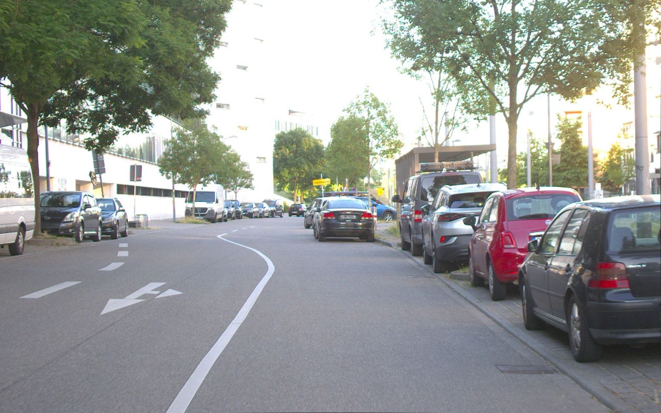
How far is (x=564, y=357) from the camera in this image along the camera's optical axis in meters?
10.9

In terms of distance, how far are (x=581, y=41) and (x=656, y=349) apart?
8902 mm

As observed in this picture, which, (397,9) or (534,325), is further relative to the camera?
(397,9)

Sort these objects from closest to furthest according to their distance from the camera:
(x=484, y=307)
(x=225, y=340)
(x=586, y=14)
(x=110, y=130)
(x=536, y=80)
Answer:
(x=225, y=340)
(x=484, y=307)
(x=586, y=14)
(x=536, y=80)
(x=110, y=130)

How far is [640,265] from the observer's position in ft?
31.4

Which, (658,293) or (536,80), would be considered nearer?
(658,293)

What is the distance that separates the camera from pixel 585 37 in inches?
698

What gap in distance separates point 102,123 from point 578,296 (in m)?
28.6

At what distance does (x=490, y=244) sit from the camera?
17040mm

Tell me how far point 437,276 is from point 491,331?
8396 millimetres

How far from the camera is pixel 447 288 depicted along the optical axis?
1894 centimetres

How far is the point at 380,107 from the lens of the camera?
2386 inches

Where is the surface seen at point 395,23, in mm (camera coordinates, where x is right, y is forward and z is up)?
(1206, 21191, 3188)

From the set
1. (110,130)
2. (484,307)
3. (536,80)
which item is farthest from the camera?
(110,130)

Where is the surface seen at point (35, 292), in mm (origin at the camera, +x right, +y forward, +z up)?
(-4241, 17078, -1289)

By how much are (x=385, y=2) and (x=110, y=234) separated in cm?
2133

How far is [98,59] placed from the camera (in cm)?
2168

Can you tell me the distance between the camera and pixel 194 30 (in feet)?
106

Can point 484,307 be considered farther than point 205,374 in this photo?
Yes

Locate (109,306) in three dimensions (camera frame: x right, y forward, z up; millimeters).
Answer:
(-2803, 15107, -1320)

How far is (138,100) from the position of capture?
113 feet

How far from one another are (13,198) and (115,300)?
1128 centimetres

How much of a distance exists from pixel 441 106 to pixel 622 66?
43.9ft
